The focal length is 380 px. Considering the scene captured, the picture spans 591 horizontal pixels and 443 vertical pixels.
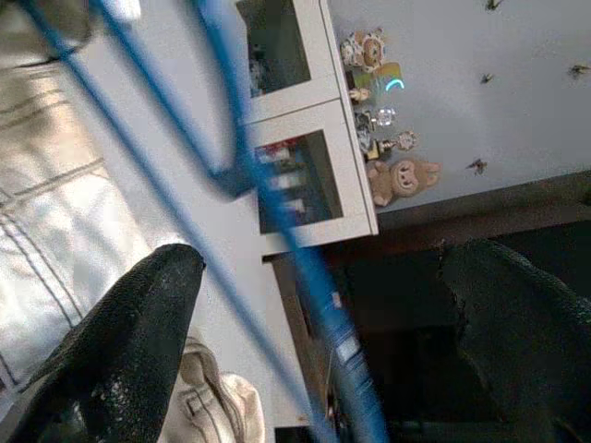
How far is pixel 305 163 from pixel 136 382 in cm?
102.0

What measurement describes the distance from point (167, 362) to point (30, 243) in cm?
13.0

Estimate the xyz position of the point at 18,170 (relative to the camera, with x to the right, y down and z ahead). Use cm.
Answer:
(-13.0, -2.2, 17.4)

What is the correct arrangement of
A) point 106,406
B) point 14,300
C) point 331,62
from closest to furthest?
point 106,406 < point 14,300 < point 331,62

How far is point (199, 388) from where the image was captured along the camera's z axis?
19.6cm

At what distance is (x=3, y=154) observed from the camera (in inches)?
6.76

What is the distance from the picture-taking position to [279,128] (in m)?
1.016

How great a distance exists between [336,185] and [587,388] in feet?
3.176

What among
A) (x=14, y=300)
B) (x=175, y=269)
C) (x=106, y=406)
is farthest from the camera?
(x=14, y=300)

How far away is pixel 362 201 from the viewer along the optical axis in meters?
1.012

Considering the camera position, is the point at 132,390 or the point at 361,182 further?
the point at 361,182

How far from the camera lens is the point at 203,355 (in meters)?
0.206

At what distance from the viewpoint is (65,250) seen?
0.182 metres

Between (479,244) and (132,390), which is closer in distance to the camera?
(132,390)

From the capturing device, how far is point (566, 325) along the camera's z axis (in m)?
0.065

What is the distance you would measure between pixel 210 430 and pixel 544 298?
0.175 m

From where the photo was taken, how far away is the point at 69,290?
177 mm

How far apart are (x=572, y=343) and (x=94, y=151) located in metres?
0.219

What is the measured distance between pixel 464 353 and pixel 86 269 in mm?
176

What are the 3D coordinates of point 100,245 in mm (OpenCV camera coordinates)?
(-103, 15, 197)

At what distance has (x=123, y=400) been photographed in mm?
61

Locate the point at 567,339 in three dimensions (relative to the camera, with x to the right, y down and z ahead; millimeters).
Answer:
(47, 21, 64)

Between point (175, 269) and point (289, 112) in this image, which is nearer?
point (175, 269)
